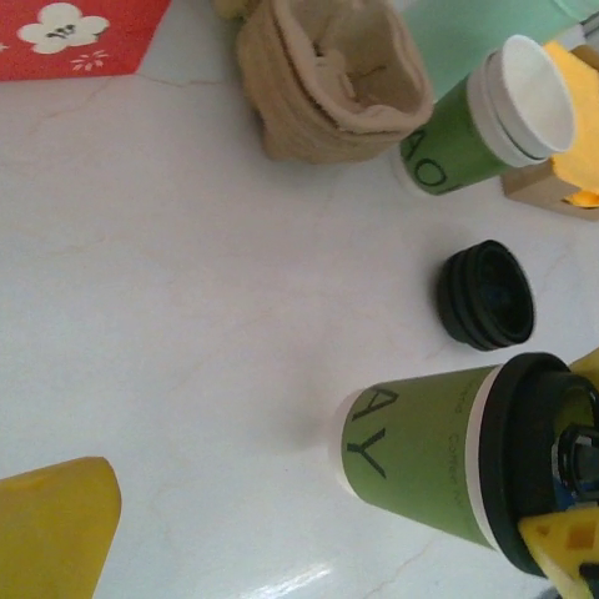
Query: If I crop the image to keep only what lies left of the gripper, will the lidless green cup at (479, 119) still be in the crop?
Result: no
Query: To spot the lidless green cup at (479, 119) near the beginning of an edge-to-edge sweep of the photo, should the sweep begin at the right or left edge?
Result: right
Query: From the camera's viewpoint, should the cardboard cup carrier at (330, 75) be moved left or right to close the sideways gap to the takeout coffee at (428, 449)?
Result: right
Query: Keeping the takeout coffee at (428, 449) visible while masking the cardboard cup carrier at (330, 75), from which side of the image should a card slide in: right or left?
Result: left
Query: If two balls were rolled at equal speed straight from the camera, one to the cardboard cup carrier at (330, 75) and one to the takeout coffee at (428, 449), which object would be hit later, the takeout coffee at (428, 449) or the cardboard cup carrier at (330, 75)?
Result: the cardboard cup carrier
Query: To focus on the takeout coffee at (428, 449) instead of the cardboard cup carrier at (330, 75), should a photographer set the lens nearer or farther?
Result: nearer
